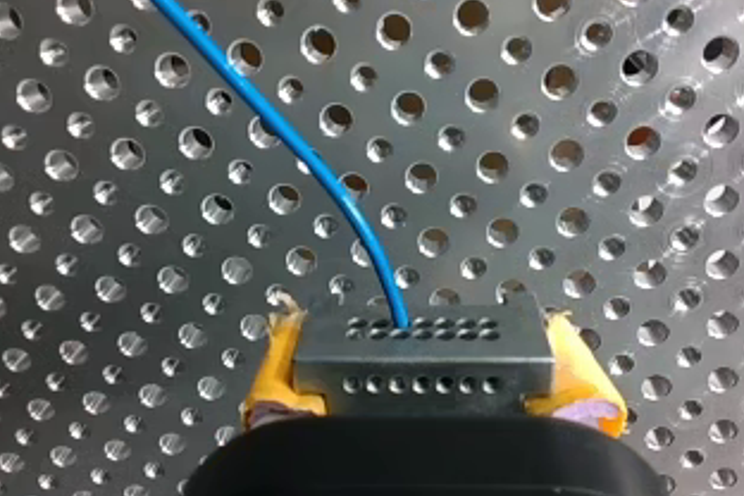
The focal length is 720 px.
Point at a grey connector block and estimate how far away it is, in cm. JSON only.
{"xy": [454, 366], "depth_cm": 11.8}
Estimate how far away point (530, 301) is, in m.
0.14
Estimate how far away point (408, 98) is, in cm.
19.5
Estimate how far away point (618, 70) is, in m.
0.19
